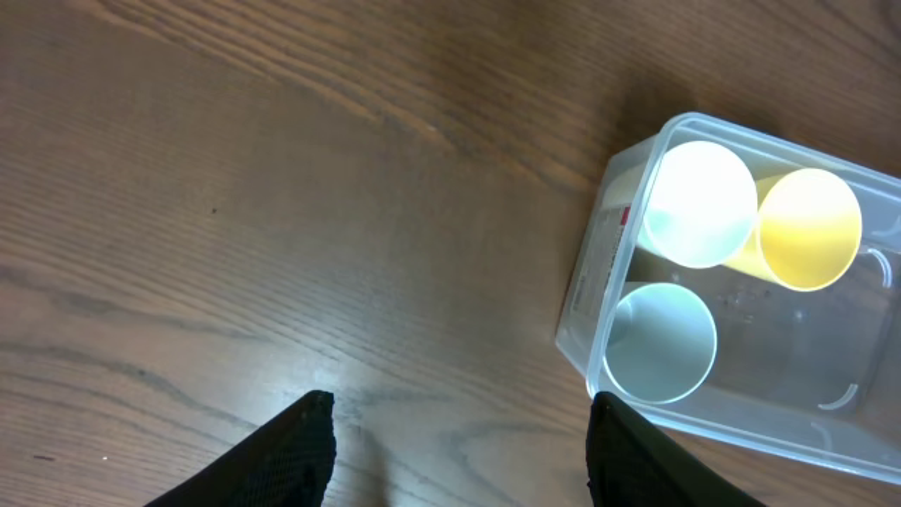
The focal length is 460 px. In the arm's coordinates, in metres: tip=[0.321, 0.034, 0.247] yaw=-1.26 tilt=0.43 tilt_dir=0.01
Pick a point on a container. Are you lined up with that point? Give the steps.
Container: pixel (796, 399)
Spot straight below the gripper: (406, 282)
Error right in the image ≈ 0.341 m
Error up in the image ≈ -0.105 m
Image right, in the arm's axes = (cos(yaw), sin(yaw)) = (cos(-1.26), sin(-1.26)) = (0.306, -0.952)
Image up, in the arm's axes = (-sin(yaw), cos(yaw)) = (0.952, 0.306)
Move = error right × image right + error up × image up = 0.341 × (0.306, -0.952) + (-0.105) × (0.952, 0.306) = (0.004, -0.357) m
New position = tip + move = (0.321, 0.034) + (0.004, -0.357) = (0.325, -0.323) m
Distance to move = √(0.004² + (-0.357)²) = 0.357 m
Lined up (within 0.02 m)? 0.357 ≥ 0.02, so no
